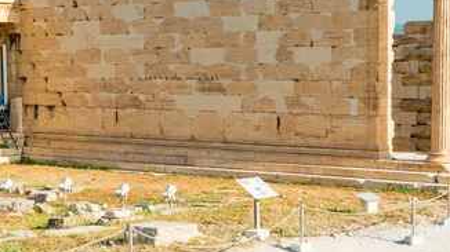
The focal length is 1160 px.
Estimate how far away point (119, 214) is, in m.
16.797
